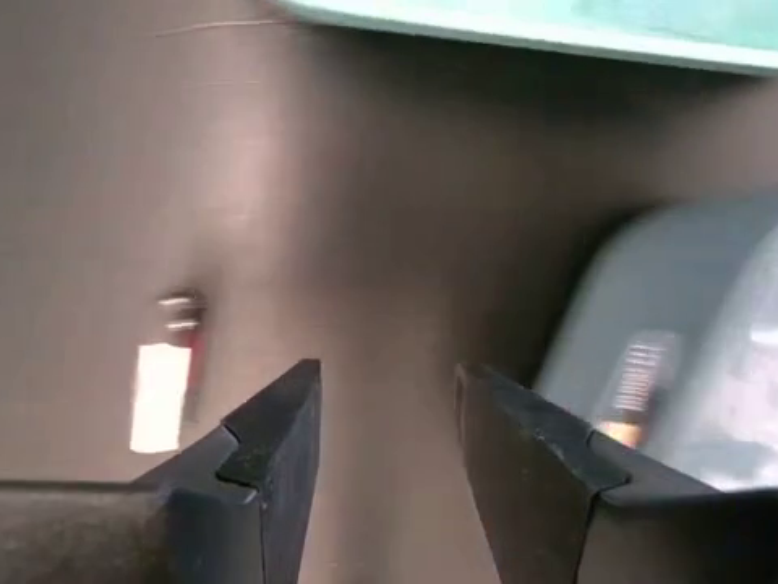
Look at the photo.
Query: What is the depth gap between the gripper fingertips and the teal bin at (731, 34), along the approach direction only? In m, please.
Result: 0.071 m
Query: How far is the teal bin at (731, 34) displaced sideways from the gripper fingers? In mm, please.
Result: 102 mm right
